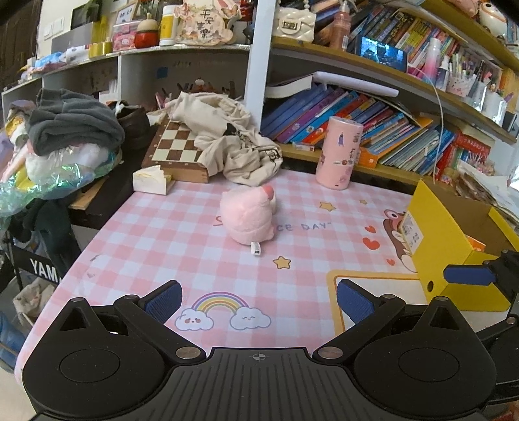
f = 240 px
In a depth map from this camera where larger values mean farther, would the pink cylinder at x=339, y=152 have a larger value than the pink plush toy?
yes
If the tissue pack were knocked directly away from the pink plush toy, would it slide toward the left or right edge of the picture?
left
If the pink cylinder at x=339, y=152 were mistakenly moved to exactly where the tissue pack is, would it shift to the left or right?
left
Would moving the pink plush toy leftward in the camera view bring it horizontally closer to the pink cylinder at x=339, y=152?
no
Suppose a person claims the pink plush toy is closer to the lens than the pink cylinder at x=339, y=152. Is that person wrong or right?
right
